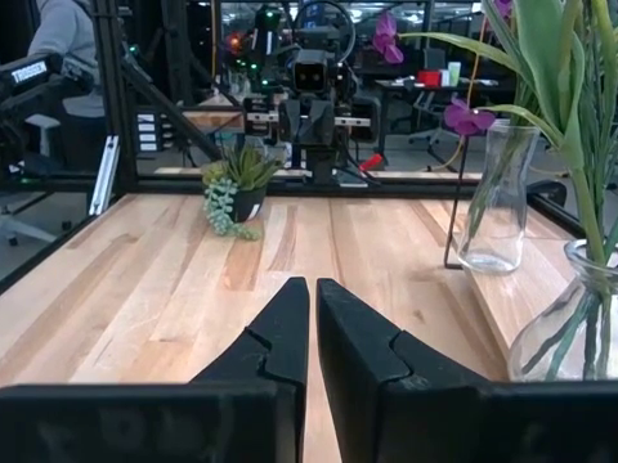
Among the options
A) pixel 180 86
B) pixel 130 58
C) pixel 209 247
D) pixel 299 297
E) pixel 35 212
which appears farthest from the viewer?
pixel 35 212

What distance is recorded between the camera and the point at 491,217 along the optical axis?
437 millimetres

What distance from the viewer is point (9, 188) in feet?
2.492

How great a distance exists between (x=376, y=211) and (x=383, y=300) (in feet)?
0.902

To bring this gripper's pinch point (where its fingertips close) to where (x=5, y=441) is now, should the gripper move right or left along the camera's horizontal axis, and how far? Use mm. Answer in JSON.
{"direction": "left", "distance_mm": 28}

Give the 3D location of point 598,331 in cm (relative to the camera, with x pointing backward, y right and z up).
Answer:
(-23.4, 15.6, -5.4)

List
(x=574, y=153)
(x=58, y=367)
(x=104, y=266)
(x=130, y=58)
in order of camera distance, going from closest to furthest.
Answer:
(x=574, y=153)
(x=58, y=367)
(x=104, y=266)
(x=130, y=58)

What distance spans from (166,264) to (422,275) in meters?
0.315

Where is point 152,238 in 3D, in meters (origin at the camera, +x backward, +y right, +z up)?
(-0.579, -0.223, -0.010)

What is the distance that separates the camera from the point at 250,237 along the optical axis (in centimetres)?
59.6

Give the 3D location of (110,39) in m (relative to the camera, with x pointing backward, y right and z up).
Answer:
(-0.661, -0.329, 0.318)

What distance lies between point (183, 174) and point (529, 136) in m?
0.616

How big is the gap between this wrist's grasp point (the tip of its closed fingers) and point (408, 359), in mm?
47

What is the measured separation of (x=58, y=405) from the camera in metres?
0.033

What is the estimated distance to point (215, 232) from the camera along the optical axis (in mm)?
609

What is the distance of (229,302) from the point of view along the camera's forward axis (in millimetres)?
441

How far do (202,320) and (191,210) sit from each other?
1.035 ft

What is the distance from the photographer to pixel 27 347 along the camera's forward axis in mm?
357

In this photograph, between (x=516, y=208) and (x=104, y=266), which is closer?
(x=516, y=208)

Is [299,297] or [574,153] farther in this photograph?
[574,153]

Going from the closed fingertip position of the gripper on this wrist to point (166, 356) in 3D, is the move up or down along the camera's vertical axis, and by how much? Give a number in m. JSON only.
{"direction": "down", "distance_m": 0.092}

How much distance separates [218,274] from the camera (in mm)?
495

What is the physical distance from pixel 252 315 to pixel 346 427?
0.353 m

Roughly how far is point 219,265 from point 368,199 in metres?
0.339

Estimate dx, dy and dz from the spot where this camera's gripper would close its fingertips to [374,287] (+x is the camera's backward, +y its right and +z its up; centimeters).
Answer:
(-37.2, 7.0, -4.6)

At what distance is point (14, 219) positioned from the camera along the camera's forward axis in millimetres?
2320
